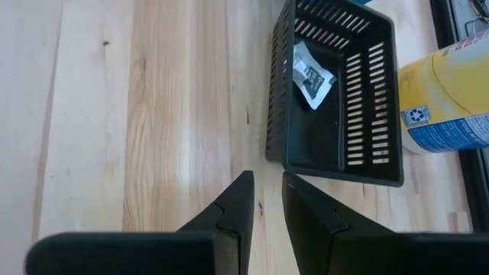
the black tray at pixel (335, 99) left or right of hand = right
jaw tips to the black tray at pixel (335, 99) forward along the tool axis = 15.5cm
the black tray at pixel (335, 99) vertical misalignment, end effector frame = up 0.4cm
